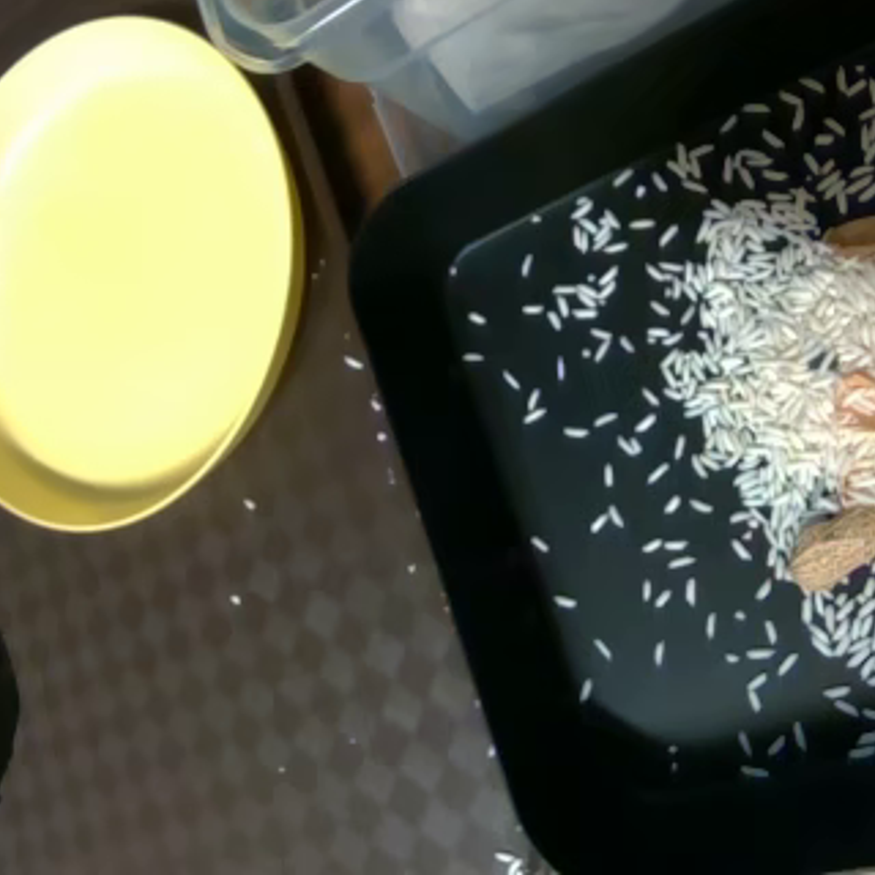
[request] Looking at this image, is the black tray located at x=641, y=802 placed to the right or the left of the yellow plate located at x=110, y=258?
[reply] Right.
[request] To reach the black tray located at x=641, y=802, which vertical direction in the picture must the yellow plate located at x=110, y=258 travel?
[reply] Down.
